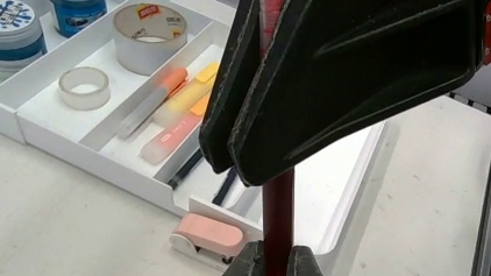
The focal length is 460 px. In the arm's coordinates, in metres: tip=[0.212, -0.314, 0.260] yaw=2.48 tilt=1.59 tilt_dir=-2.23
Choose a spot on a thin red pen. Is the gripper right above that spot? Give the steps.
Thin red pen: at (274, 212)
Going straight down, the gripper lands at: (279, 255)
Offset right in the image ≈ -0.006 m
Offset up in the image ≈ 0.001 m
Image right, in the arm's axes = (cos(yaw), sin(yaw)) = (cos(2.48), sin(2.48)) = (-0.789, 0.614)
Image up, in the arm's axes = (-sin(yaw), cos(yaw)) = (-0.614, -0.789)
Move = offset right × image right + offset up × image up = -0.006 × (-0.789, 0.614) + 0.001 × (-0.614, -0.789) = (0.004, -0.004) m
Goal = tip + move = (0.212, -0.314) + (0.004, -0.004) = (0.216, -0.318) m
Distance to move = √(0.004² + (-0.004)²) = 0.006 m
Lined up (within 0.02 m)? 0.006 < 0.02, so yes
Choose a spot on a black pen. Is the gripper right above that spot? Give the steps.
Black pen: at (191, 162)
Going straight down, the gripper lands at: (279, 255)
Offset right in the image ≈ -0.061 m
Offset up in the image ≈ 0.251 m
Image right, in the arm's axes = (cos(yaw), sin(yaw)) = (cos(2.48), sin(2.48)) = (-0.789, 0.614)
Image up, in the arm's axes = (-sin(yaw), cos(yaw)) = (-0.614, -0.789)
Move = offset right × image right + offset up × image up = -0.061 × (-0.789, 0.614) + 0.251 × (-0.614, -0.789) = (-0.106, -0.235) m
Goal = tip + move = (0.212, -0.314) + (-0.106, -0.235) = (0.106, -0.549) m
Distance to move = √((-0.106)² + (-0.235)²) = 0.258 m
Lined up (within 0.02 m)? 0.258 ≥ 0.02, so no
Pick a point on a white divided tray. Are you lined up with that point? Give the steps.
White divided tray: at (95, 153)
Going straight down, the gripper lands at: (279, 255)
Offset right in the image ≈ -0.143 m
Offset up in the image ≈ 0.219 m
Image right, in the arm's axes = (cos(yaw), sin(yaw)) = (cos(2.48), sin(2.48)) = (-0.789, 0.614)
Image up, in the arm's axes = (-sin(yaw), cos(yaw)) = (-0.614, -0.789)
Move = offset right × image right + offset up × image up = -0.143 × (-0.789, 0.614) + 0.219 × (-0.614, -0.789) = (-0.022, -0.261) m
Goal = tip + move = (0.212, -0.314) + (-0.022, -0.261) = (0.190, -0.575) m
Distance to move = √((-0.022)² + (-0.261)²) = 0.262 m
Lined up (within 0.02 m)? 0.262 ≥ 0.02, so no
